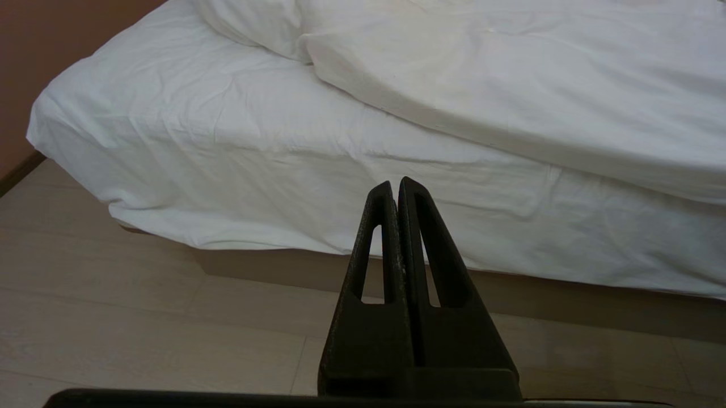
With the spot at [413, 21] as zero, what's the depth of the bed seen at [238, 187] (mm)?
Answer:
about 116 mm
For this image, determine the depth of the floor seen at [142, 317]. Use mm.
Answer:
about 967 mm
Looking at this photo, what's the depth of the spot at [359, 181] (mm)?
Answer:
about 597 mm
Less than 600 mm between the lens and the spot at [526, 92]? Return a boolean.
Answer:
true
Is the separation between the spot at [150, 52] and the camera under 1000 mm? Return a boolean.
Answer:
true
